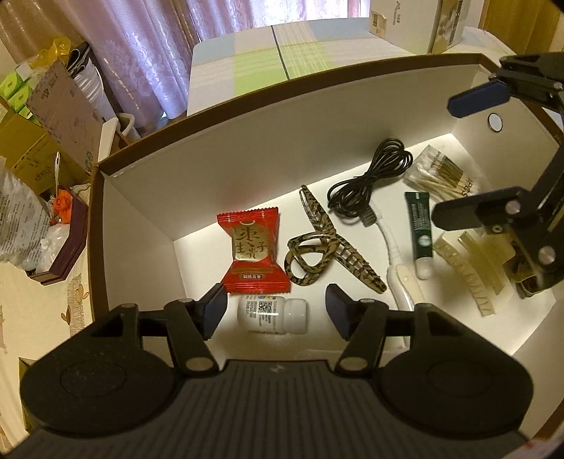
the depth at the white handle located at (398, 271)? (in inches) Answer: About 7.5 in.
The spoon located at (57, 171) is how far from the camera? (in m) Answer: About 0.594 m.
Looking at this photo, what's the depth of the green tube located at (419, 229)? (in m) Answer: About 0.203 m.
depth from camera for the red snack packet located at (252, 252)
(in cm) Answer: About 19.3 cm.
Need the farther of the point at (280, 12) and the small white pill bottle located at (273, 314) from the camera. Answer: The point at (280, 12).
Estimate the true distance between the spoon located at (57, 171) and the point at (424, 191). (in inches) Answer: About 36.1 in.
